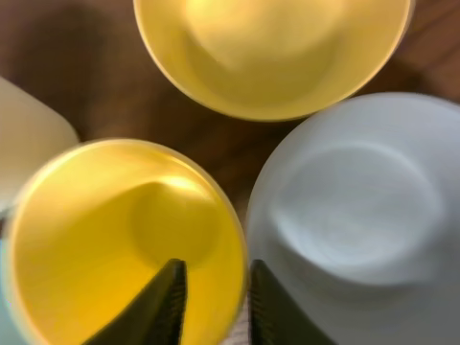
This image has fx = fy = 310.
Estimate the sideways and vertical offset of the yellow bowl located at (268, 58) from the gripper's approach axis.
Right: 31 mm, then up: 56 mm

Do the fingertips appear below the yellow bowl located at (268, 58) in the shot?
Yes

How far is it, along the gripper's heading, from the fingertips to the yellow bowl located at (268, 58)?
115 mm

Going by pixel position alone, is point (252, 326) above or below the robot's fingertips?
Below

